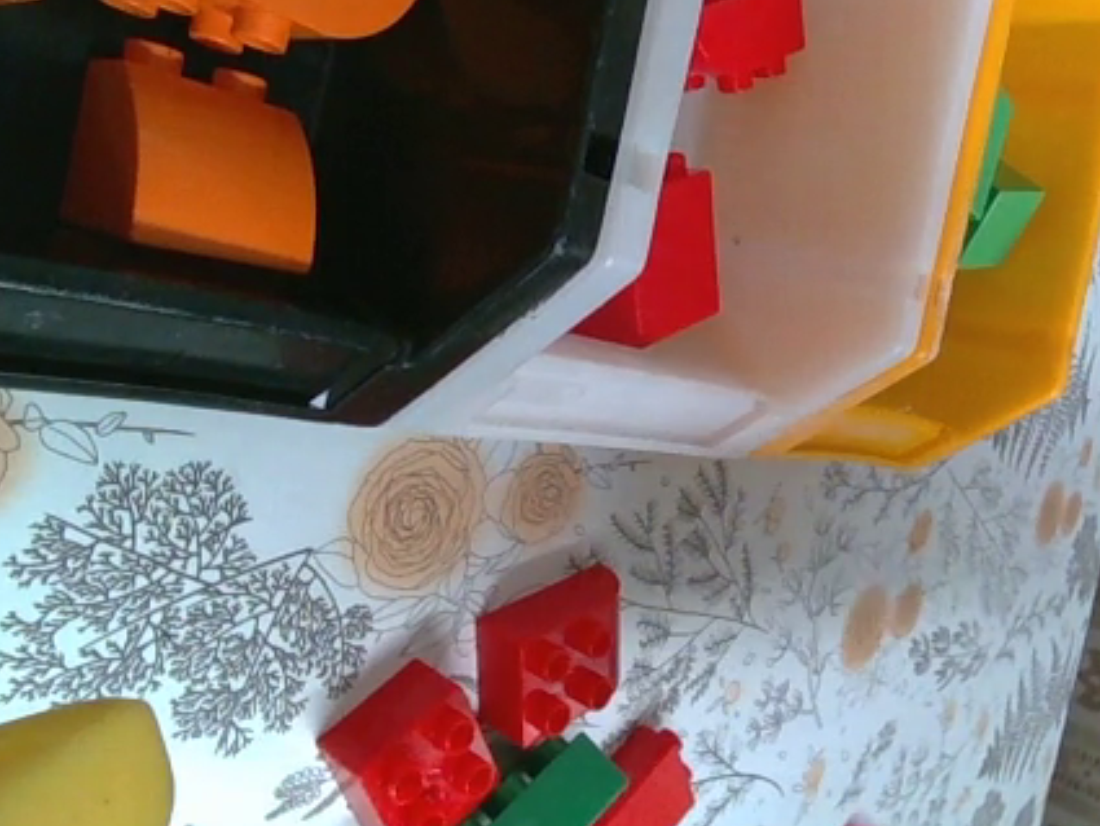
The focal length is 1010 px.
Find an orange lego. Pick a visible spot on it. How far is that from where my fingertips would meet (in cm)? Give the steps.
Where the fingertips would meet: at (664, 738), depth ≈ 9.4 cm
Orange lego: at (185, 167), depth ≈ 16.1 cm
Ahead = object depth - fingertip depth = 16.1 - 9.4 = 6.7 cm
Right of the fingertips ≈ -7.6 cm
Down from the fingertips ≈ -6.7 cm
Total distance = √(ahead² + right² + down²) = √(6.7² + (-7.6)² + (-6.7)²) = 12.1 cm
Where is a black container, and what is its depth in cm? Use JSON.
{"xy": [462, 128], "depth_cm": 17.9}
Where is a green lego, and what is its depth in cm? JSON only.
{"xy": [552, 796], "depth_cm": 26.7}
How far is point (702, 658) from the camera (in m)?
0.35
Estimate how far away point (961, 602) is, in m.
0.52
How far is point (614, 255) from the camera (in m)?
0.17
